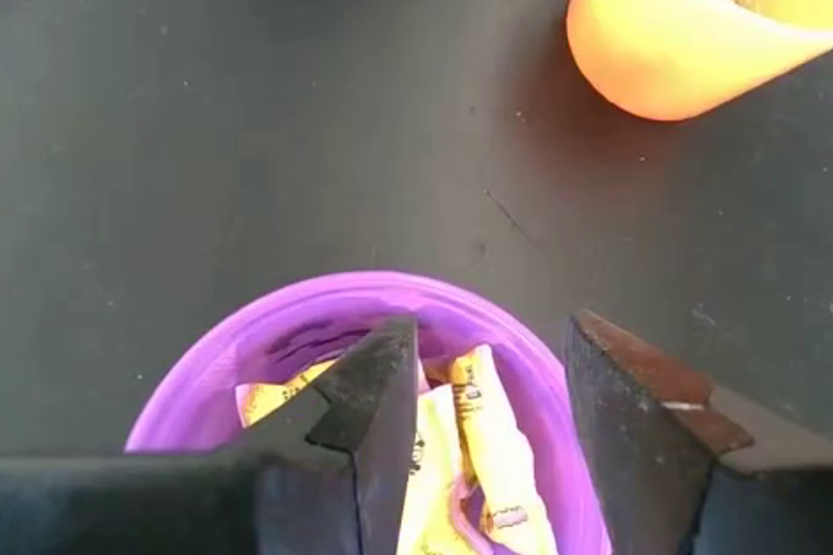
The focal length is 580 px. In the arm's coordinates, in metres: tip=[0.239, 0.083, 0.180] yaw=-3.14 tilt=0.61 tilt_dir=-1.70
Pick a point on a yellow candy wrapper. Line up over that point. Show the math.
Yellow candy wrapper: pixel (513, 518)
Where the gripper would land: (439, 366)
Gap right in the picture: about 0.025 m
Gap up in the picture: about -0.051 m
Picture right, in the arm's axes = (cos(yaw), sin(yaw)) = (cos(-3.14), sin(-3.14)) = (-1.000, -0.002)
Picture up, in the arm's axes = (-sin(yaw), cos(yaw)) = (0.002, -1.000)
Move = gap right * picture right + gap up * picture up = 0.025 * (-1.000, -0.002) + (-0.051) * (0.002, -1.000) = (-0.025, 0.051) m
Target = tip + move = (0.239, 0.083) + (-0.025, 0.051) = (0.214, 0.134) m
Length of the move = sqrt((-0.025)^2 + 0.051^2) = 0.057 m
Lined up to begin with (within 0.02 m)? 0.057 >= 0.02, so no
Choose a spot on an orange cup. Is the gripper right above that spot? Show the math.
Orange cup: pixel (674, 48)
Where the gripper would land: (439, 366)
Gap right in the picture: about 0.106 m
Gap up in the picture: about 0.142 m
Picture right, in the arm's axes = (cos(yaw), sin(yaw)) = (cos(-3.14), sin(-3.14)) = (-1.000, -0.002)
Picture up, in the arm's axes = (-sin(yaw), cos(yaw)) = (0.002, -1.000)
Move = gap right * picture right + gap up * picture up = 0.106 * (-1.000, -0.002) + 0.142 * (0.002, -1.000) = (-0.106, -0.142) m
Target = tip + move = (0.239, 0.083) + (-0.106, -0.142) = (0.133, -0.059) m
Length of the move = sqrt((-0.106)^2 + (-0.142)^2) = 0.177 m
Lined up (within 0.02 m)? 0.177 >= 0.02, so no
